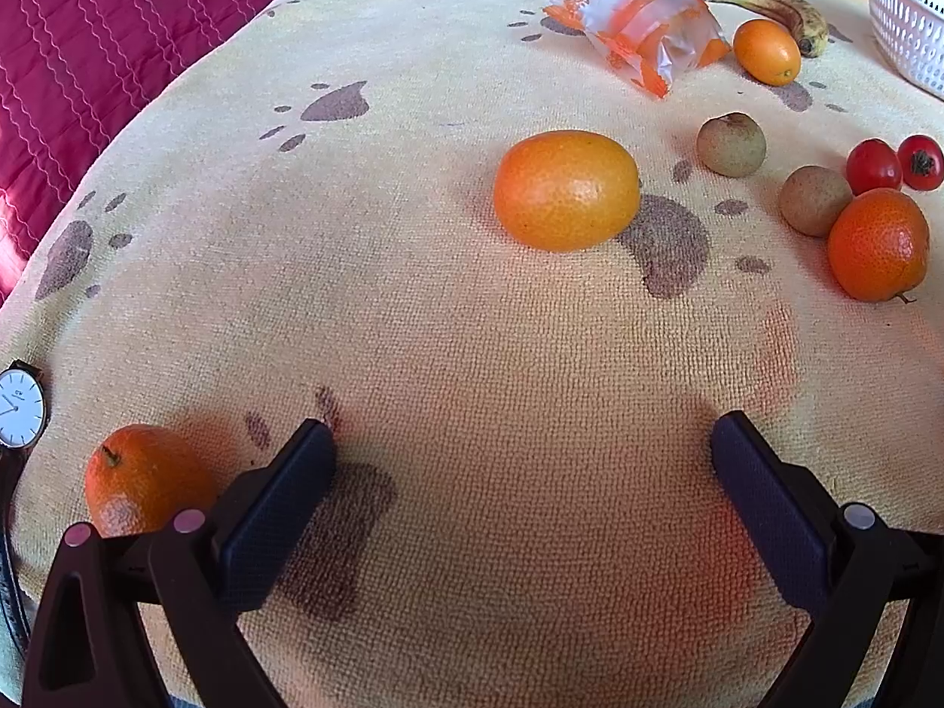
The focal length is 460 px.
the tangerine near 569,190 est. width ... 4.4 centimeters
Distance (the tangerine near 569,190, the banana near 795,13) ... 30.1 centimeters
